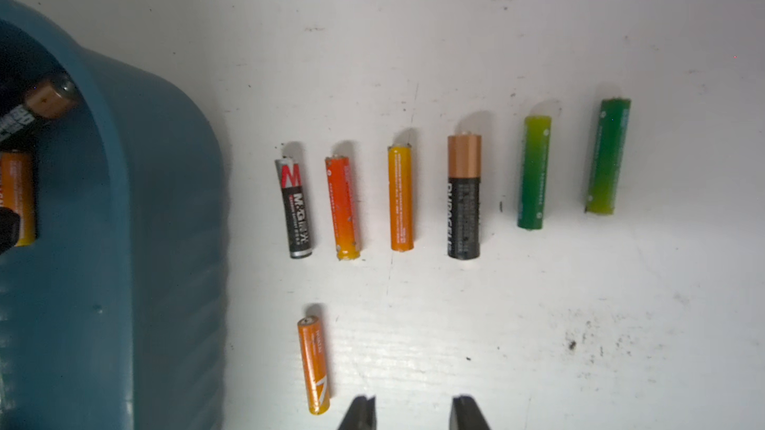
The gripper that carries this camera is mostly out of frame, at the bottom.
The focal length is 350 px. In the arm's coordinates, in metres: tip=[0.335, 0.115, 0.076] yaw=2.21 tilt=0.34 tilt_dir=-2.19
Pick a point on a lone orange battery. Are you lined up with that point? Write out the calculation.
Lone orange battery: pixel (313, 365)
Where the gripper would land: (421, 311)
Error right in the picture ≈ -0.049 m
Error up in the picture ≈ -0.024 m
Picture right, in the arm's axes = (cos(yaw), sin(yaw)) = (cos(2.21), sin(2.21)) = (-0.597, 0.803)
Picture up, in the arm's axes = (-sin(yaw), cos(yaw)) = (-0.803, -0.597)
Move = error right × picture right + error up × picture up = -0.049 × (-0.597, 0.803) + (-0.024) × (-0.803, -0.597) = (0.049, -0.025) m
New position = tip + move = (0.335, 0.115) + (0.049, -0.025) = (0.384, 0.090) m
Length of the move = √(0.049² + (-0.025)²) = 0.055 m
Lined up (within 0.02 m)? 0.055 ≥ 0.02, so no
